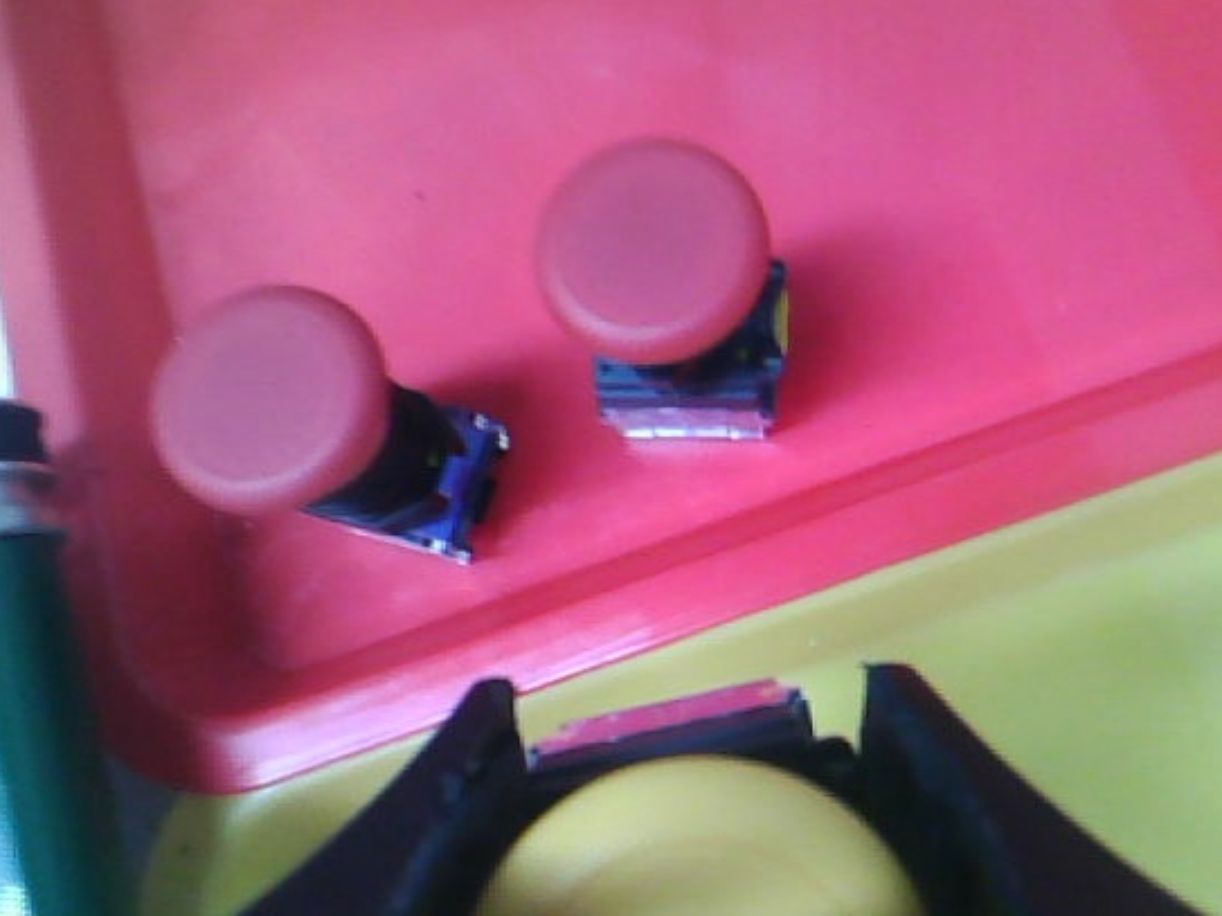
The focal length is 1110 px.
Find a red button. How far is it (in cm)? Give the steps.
Position in the image: (653, 257)
Edges: (574, 330), (735, 169)
Size in pixels = sqrt((735 - 574)^2 + (330 - 169)^2) = 228 px
Physical size ≈ 3.7 cm
Depth = focal length * physical size / size in pixels = 1110 * 3.7 / 228 = 18.0 cm
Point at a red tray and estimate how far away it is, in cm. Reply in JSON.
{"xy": [1083, 190], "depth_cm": 25.5}
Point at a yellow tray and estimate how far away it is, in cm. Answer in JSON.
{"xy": [1178, 647], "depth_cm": 23.1}
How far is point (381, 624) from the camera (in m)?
0.247
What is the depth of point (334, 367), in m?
0.179
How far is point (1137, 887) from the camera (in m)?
0.074
